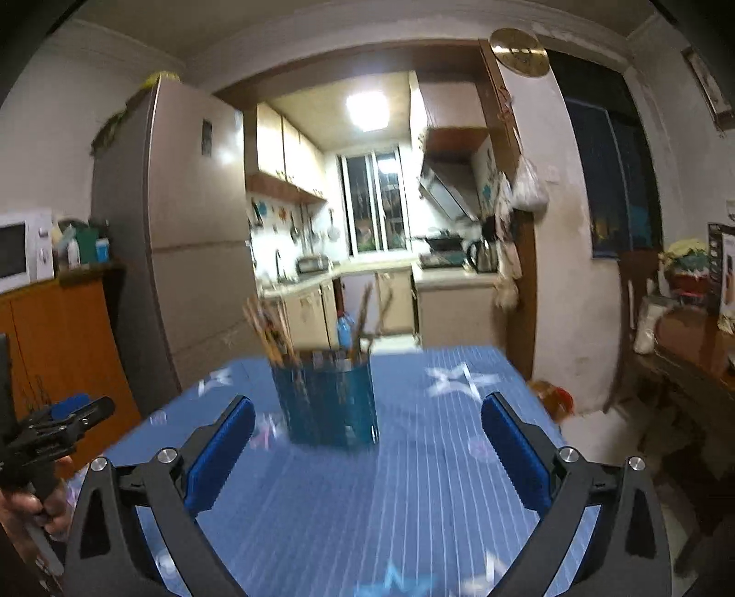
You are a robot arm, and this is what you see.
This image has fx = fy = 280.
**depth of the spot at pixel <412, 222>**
3352 millimeters.

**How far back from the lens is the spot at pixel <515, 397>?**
438 millimeters.

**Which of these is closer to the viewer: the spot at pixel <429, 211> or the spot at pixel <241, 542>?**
The spot at pixel <241, 542>.

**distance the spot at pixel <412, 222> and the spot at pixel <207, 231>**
2807 millimeters.

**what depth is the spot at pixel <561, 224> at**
1082 millimeters.

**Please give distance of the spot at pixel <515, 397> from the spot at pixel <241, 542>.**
473 millimeters.

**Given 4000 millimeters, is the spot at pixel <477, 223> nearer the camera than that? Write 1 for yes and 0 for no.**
1

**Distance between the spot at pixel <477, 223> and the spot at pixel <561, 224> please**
1035 millimeters.

